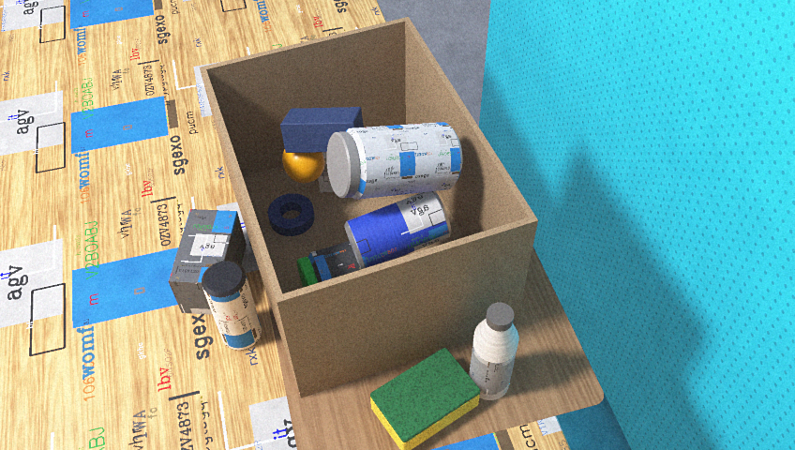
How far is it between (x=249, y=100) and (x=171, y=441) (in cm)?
47.1

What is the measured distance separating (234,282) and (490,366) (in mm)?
317

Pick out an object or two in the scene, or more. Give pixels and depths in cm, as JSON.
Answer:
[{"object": "box", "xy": [202, 251], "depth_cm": 101.0}, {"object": "block", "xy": [317, 127], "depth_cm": 101.1}]

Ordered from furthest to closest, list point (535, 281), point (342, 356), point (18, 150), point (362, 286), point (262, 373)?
point (18, 150) > point (535, 281) > point (262, 373) > point (342, 356) > point (362, 286)

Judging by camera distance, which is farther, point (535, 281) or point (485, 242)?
point (535, 281)

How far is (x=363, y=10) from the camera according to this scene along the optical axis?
4.796 feet

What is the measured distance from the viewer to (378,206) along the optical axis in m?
1.151

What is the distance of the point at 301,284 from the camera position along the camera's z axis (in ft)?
3.493

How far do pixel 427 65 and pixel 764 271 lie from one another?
1.797ft

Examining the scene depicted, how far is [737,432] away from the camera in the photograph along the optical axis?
122.2 cm

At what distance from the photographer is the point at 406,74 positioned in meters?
1.152

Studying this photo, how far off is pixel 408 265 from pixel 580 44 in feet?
2.720

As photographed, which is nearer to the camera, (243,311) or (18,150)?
(243,311)

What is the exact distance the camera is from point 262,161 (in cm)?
118.4

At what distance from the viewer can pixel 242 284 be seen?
911 mm

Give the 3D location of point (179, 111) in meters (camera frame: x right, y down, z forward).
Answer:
(-0.368, -0.192, 1.293)

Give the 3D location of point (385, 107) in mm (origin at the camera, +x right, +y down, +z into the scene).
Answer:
(-18, -183, 1193)

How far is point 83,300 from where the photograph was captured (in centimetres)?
105.7
